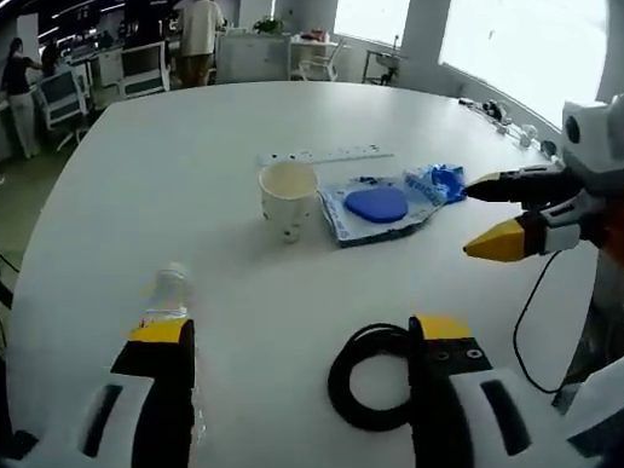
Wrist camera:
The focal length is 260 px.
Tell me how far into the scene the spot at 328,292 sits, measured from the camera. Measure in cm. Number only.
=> 27.6
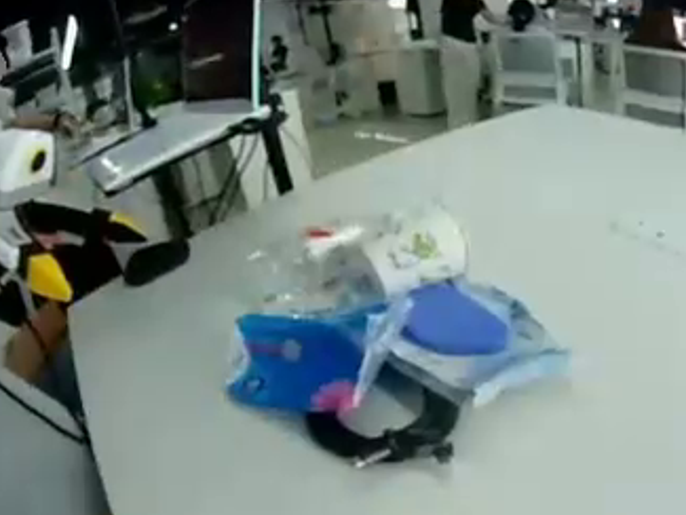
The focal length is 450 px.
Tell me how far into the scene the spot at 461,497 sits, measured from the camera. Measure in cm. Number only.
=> 22.6
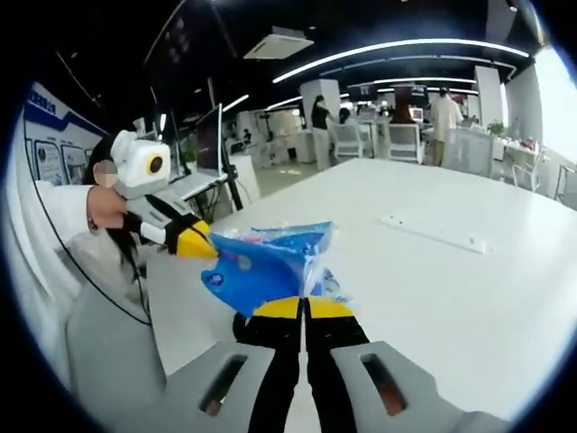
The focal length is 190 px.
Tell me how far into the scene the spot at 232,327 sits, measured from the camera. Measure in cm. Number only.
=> 26.0
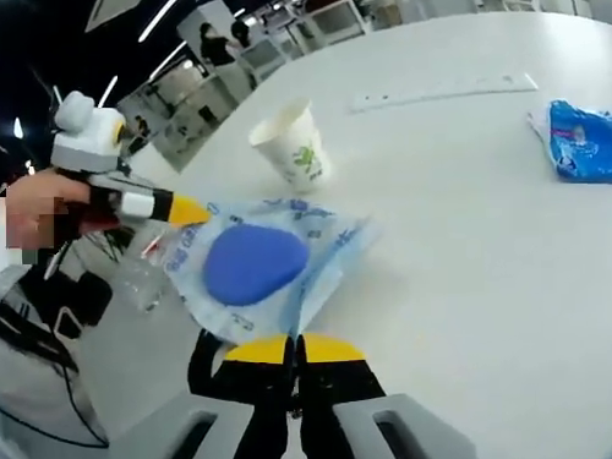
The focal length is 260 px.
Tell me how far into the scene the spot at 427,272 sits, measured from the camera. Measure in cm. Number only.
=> 16.7
